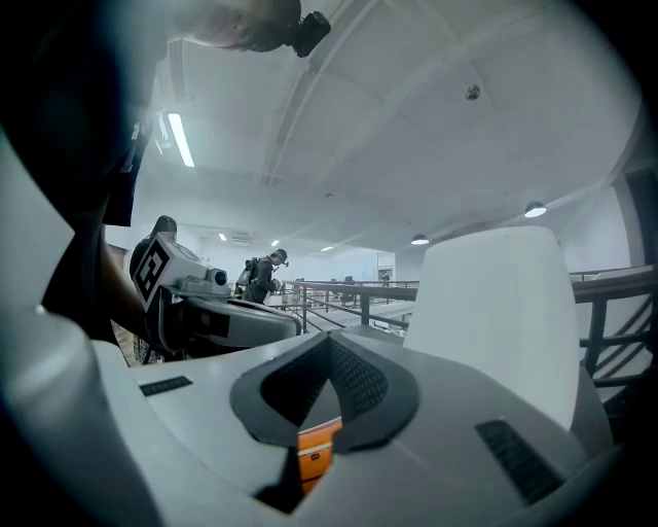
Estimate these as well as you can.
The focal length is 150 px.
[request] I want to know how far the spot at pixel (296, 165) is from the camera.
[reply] ~281.4cm
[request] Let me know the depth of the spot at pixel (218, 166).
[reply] ~257.6cm
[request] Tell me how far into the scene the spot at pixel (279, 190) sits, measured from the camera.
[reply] ~344.3cm
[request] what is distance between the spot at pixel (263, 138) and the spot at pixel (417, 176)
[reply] ~313.9cm
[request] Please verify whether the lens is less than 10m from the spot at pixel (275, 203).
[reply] yep
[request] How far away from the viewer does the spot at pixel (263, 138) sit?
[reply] ~216.6cm
